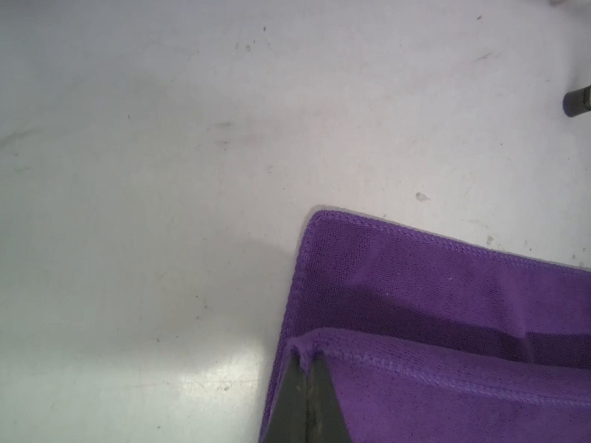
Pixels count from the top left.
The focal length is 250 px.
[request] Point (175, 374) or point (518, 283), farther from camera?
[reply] point (518, 283)
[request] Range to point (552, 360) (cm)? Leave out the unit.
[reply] 16.5
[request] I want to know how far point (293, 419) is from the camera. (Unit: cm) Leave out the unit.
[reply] 6.3
